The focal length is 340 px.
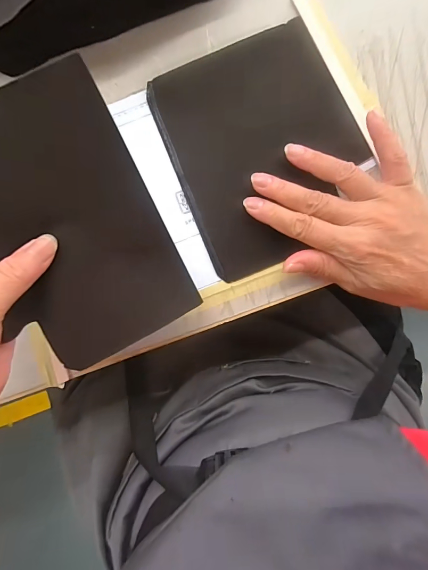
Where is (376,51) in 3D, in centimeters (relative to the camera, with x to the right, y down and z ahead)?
(13.0, -18.7, 26.2)

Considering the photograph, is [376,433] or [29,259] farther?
[376,433]

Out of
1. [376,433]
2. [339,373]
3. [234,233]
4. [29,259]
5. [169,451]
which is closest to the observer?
[29,259]

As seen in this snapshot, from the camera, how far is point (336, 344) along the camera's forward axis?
40.8 cm

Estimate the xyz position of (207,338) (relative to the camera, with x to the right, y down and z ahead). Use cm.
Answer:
(-0.9, 6.9, 43.9)

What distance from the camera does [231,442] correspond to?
299 mm

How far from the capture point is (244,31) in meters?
0.257

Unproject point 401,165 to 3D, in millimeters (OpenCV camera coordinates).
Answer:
(137, -88, 243)

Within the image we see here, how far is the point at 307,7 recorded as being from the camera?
0.254 metres

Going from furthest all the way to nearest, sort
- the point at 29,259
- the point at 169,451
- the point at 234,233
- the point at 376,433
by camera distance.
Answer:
the point at 169,451
the point at 234,233
the point at 376,433
the point at 29,259

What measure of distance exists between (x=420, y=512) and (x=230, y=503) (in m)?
0.107

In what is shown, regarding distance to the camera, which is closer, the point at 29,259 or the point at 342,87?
the point at 29,259

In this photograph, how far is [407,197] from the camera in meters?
0.247

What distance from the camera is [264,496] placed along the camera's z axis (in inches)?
8.45

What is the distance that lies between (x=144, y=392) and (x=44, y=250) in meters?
0.231

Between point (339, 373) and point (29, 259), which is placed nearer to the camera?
point (29, 259)

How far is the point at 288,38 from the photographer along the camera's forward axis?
0.839 feet

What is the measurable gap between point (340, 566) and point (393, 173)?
245 mm

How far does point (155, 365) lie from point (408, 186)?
31.6 centimetres

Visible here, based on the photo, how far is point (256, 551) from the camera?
0.612ft

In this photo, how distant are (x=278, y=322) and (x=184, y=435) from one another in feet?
0.609

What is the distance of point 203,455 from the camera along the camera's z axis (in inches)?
11.99

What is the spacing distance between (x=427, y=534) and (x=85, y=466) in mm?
345
